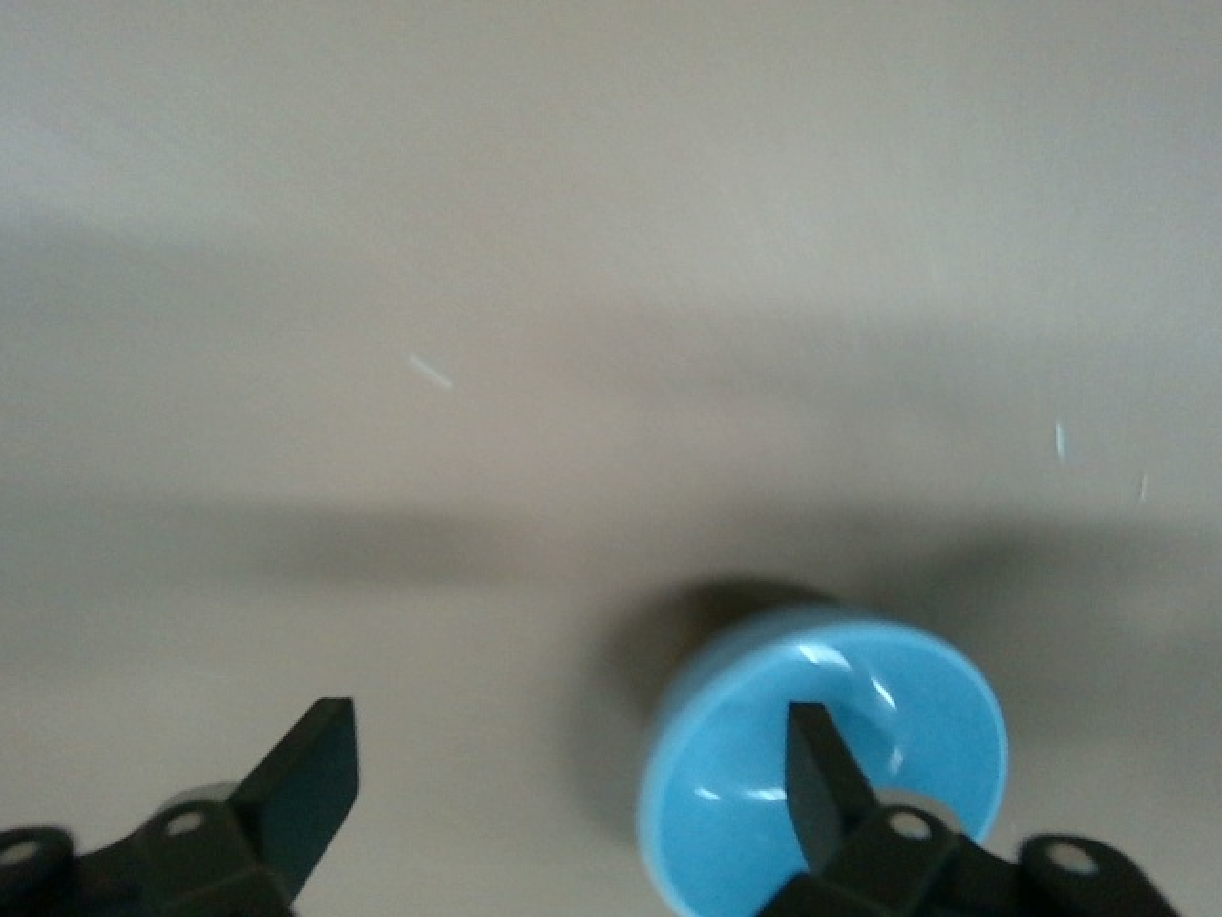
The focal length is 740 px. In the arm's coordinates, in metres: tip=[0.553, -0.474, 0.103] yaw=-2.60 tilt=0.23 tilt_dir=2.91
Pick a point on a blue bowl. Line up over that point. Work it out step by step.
Blue bowl: pixel (913, 707)
Spot straight below the gripper: (538, 571)
Gap right in the picture ≈ 0.131 m
Gap up in the picture ≈ -0.053 m
Picture right, in the arm's axes = (cos(yaw), sin(yaw)) = (cos(-2.60), sin(-2.60)) = (-0.857, -0.516)
Picture up, in the arm's axes = (-sin(yaw), cos(yaw)) = (0.516, -0.857)
Move = gap right · picture right + gap up · picture up = 0.131 · (-0.857, -0.516) + (-0.053) · (0.516, -0.857) = (-0.140, -0.022) m
Goal = tip + move = (0.553, -0.474) + (-0.140, -0.022) = (0.413, -0.496) m
Distance to move = √((-0.140)² + (-0.022)²) = 0.142 m
Already lined up (within 0.02 m)? 0.142 ≥ 0.02, so no
